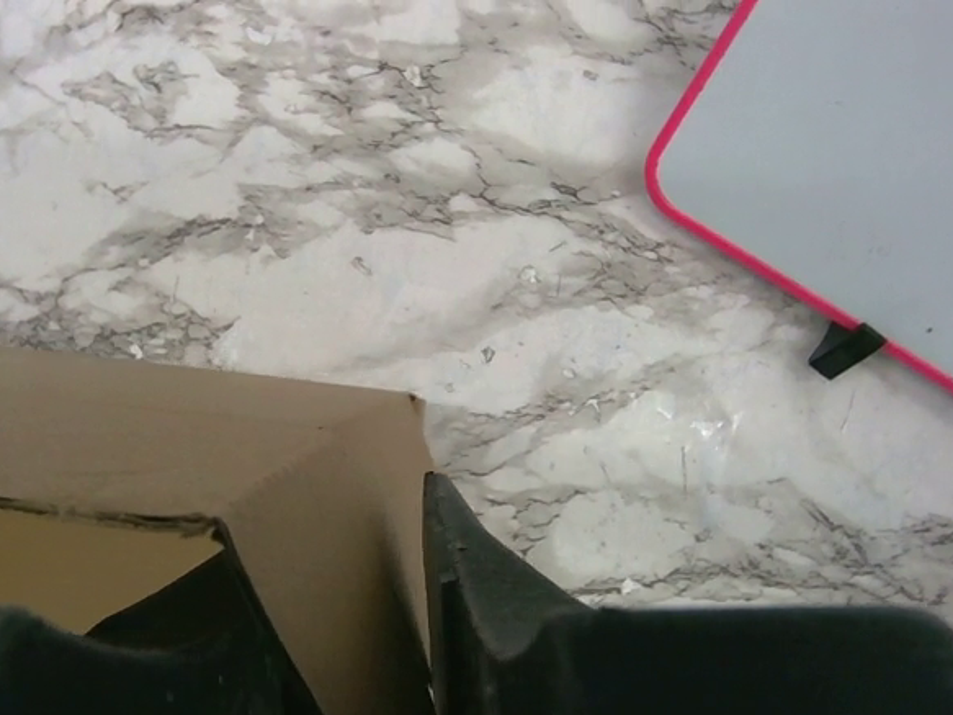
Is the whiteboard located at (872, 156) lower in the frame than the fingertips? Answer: No.
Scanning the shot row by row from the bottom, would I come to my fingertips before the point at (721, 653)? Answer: No.
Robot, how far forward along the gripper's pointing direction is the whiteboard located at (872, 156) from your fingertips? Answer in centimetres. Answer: 17.1cm.
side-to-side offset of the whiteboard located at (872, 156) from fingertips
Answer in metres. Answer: 0.191m right.
